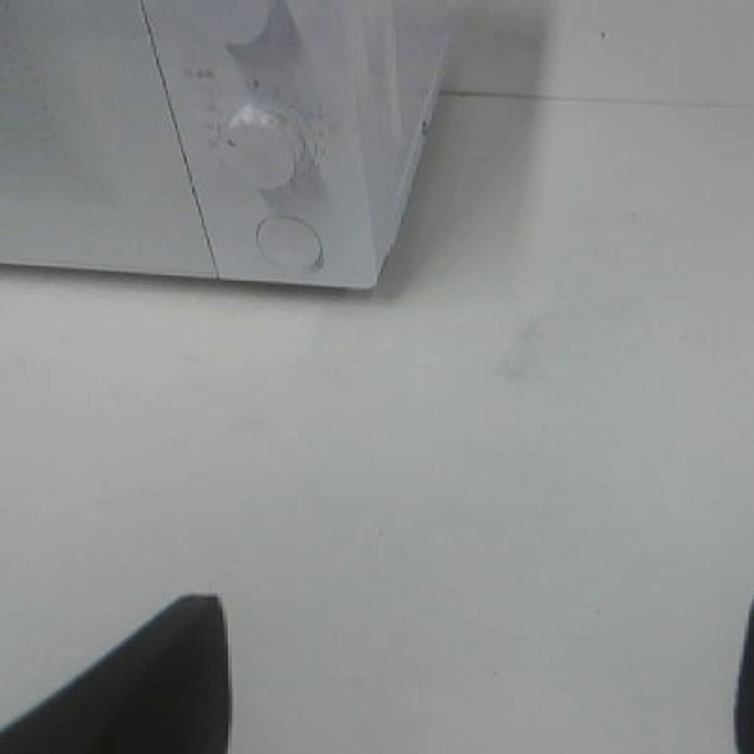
**Operator check: the dials at [262, 142] left or right of TCP?**
left

**How far ahead, along the approach direction, is the dials at [262, 142] from the gripper fingers? [m]**
0.369

**Based on the wrist camera, what up or down move of the end effector aligns it with the dials at [262, 142]? [m] Count up as positive.**
0.034

